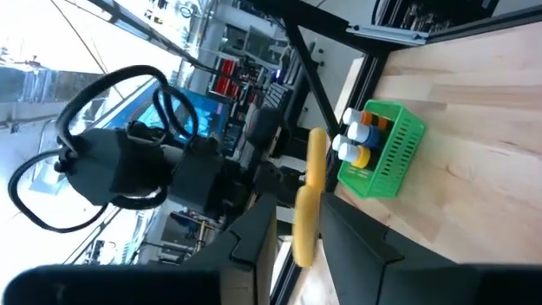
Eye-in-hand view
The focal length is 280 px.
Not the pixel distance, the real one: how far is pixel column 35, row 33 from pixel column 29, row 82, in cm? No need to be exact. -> 48
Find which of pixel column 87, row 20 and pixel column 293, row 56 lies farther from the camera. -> pixel column 87, row 20
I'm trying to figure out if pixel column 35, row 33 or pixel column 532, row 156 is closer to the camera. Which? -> pixel column 532, row 156
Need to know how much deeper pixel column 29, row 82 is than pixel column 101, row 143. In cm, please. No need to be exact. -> 253
